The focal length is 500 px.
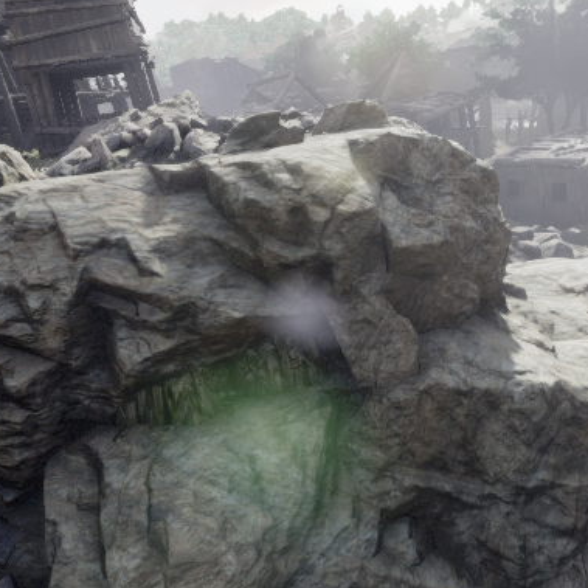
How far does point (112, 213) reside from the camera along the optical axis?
7.77m

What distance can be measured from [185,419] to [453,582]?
411 centimetres

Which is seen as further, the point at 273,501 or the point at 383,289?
the point at 383,289

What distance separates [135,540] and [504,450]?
503cm

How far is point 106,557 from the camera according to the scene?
20.1ft

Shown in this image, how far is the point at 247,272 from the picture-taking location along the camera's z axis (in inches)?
302

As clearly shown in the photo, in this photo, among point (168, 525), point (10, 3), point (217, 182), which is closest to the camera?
point (168, 525)

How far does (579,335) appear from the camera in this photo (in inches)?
432

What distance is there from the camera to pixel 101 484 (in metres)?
6.93

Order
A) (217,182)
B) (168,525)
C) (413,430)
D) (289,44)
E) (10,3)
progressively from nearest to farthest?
(168,525) < (413,430) < (217,182) < (10,3) < (289,44)

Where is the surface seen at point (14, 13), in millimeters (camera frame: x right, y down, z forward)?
(-8375, -8481, 14557)

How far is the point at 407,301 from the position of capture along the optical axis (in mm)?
8151

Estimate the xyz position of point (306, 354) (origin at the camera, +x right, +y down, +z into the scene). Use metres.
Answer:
(0.22, 0.89, 7.87)

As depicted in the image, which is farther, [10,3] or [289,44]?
[289,44]

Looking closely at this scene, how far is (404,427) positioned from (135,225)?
4.94 meters

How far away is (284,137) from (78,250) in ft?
13.5

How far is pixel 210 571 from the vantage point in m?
5.92

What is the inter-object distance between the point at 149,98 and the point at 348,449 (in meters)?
13.5

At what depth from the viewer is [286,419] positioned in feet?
24.0

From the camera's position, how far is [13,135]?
20.3m

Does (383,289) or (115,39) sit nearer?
(383,289)

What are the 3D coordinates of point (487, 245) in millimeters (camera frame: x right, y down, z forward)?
(3685, -931, 9131)

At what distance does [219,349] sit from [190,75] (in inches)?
2826
